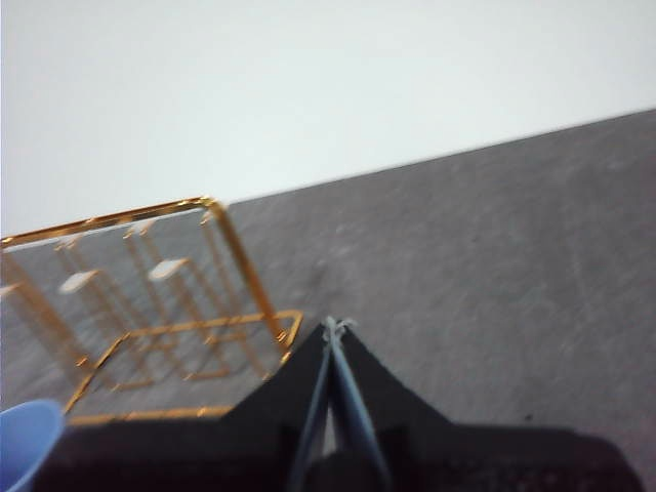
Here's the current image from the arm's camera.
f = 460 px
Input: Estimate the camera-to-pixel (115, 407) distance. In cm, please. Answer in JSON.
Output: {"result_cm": 44.4}
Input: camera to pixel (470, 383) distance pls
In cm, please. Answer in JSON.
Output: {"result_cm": 35.6}
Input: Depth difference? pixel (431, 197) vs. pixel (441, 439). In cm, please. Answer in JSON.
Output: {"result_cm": 58.7}
